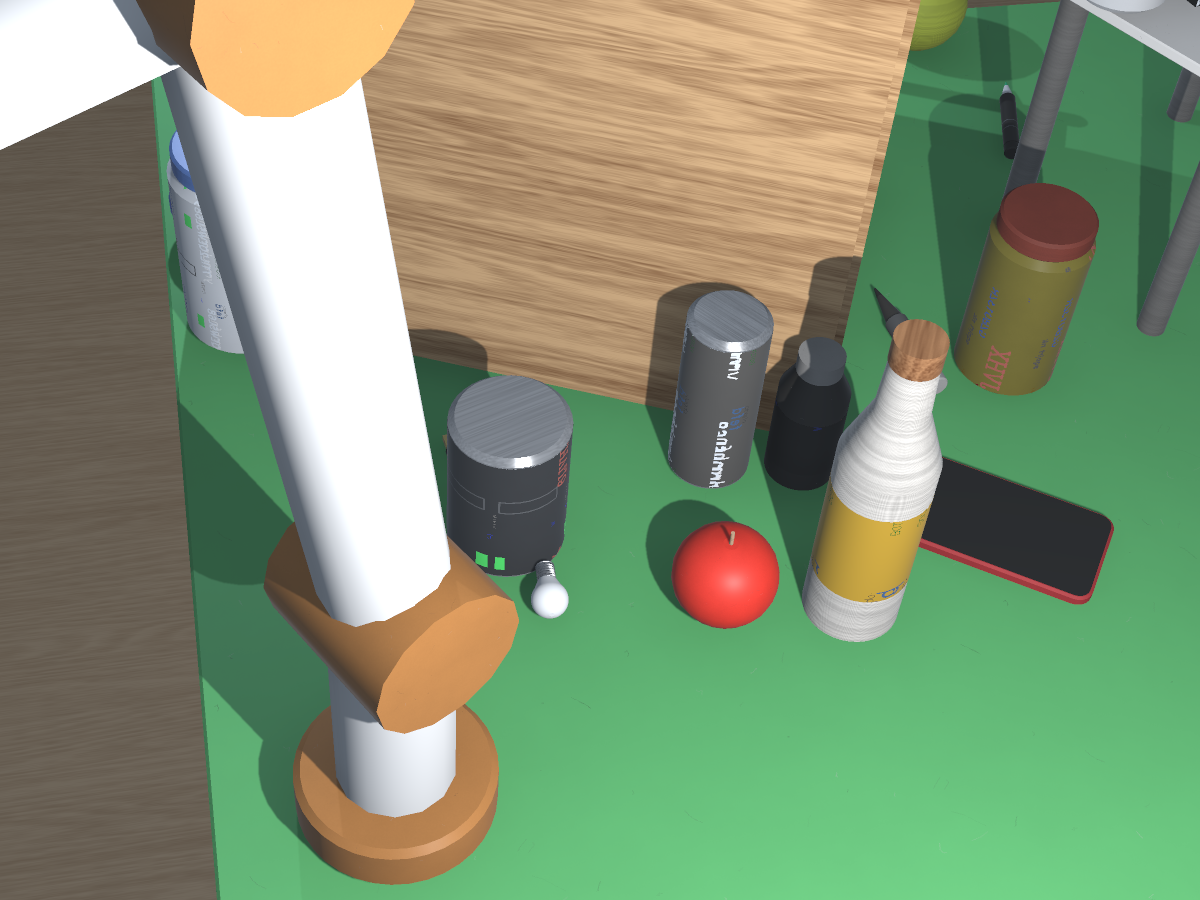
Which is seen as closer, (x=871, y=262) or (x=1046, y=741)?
(x=1046, y=741)

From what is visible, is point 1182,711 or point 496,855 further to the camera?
point 1182,711

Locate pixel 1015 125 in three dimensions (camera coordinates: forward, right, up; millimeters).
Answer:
(1471, 326, 255)

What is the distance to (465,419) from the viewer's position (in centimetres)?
109.4

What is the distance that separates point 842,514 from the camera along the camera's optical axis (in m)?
1.07

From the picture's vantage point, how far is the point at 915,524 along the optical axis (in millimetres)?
1067

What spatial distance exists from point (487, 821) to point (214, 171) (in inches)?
19.39

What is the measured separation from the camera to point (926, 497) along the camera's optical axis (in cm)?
105.2

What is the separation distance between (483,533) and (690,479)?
0.513ft

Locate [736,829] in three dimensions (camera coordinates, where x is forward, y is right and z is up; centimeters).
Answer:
(105.1, 7.6, -21.3)

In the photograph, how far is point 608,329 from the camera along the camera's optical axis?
1.22 meters

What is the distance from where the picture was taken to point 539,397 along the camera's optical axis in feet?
3.64

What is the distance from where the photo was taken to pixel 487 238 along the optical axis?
1.18m

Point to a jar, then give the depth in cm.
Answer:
(1026,288), 121.0 cm

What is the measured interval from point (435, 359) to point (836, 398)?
0.28m

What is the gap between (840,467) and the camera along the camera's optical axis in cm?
105.3

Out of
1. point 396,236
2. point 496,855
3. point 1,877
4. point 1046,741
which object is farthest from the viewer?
point 1,877

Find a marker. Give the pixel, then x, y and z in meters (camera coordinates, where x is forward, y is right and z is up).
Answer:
[1009, 122], at (1.472, 0.322, 0.257)

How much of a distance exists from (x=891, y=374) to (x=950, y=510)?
0.23 m
